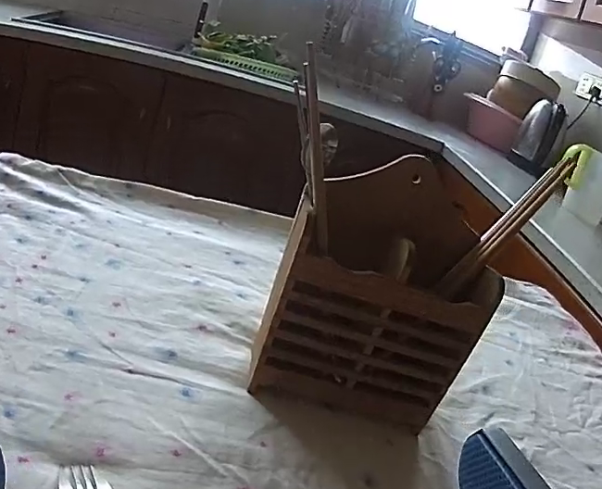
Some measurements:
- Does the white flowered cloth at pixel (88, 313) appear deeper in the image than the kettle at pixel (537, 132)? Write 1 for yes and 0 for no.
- 0
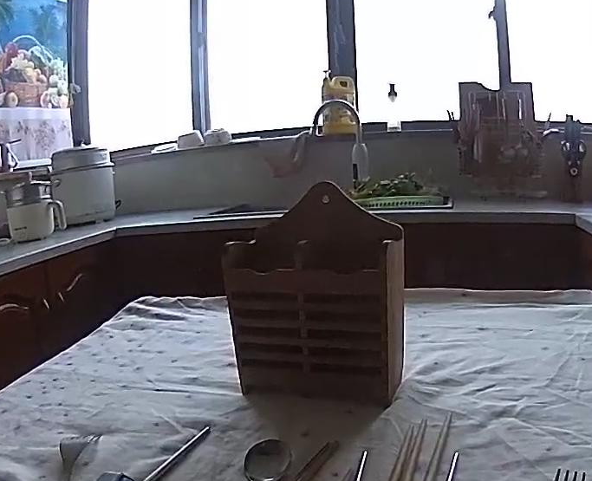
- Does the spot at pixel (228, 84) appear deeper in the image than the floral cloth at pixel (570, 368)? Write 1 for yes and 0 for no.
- 1
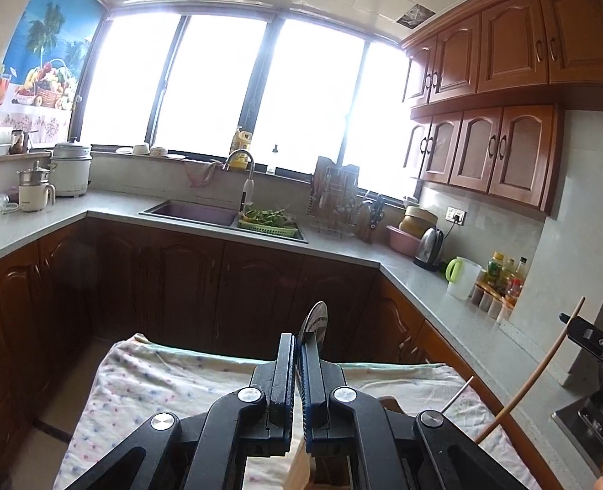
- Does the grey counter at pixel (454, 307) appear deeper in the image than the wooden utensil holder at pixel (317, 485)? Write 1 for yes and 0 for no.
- 1
